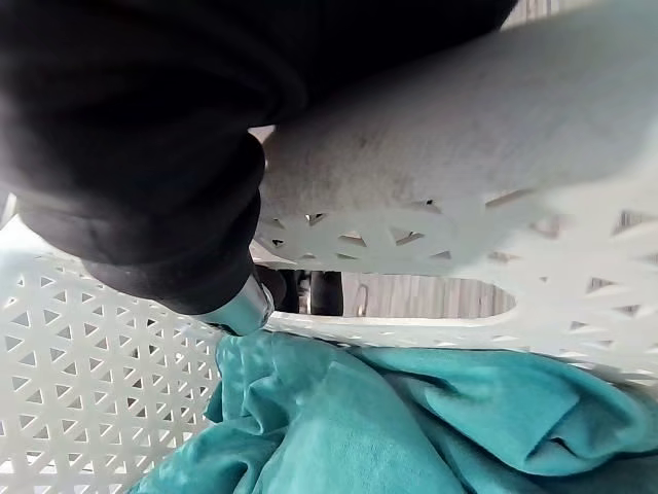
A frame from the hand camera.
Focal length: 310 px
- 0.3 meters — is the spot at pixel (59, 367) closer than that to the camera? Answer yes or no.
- Yes
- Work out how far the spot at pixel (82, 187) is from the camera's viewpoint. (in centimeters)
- ~4.3 centimeters
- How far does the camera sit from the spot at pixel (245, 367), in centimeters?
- ~16.3 centimeters
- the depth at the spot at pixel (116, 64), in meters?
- ~0.036 meters
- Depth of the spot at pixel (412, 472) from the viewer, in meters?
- ~0.097 meters
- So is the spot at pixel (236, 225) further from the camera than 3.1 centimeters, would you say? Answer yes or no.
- Yes
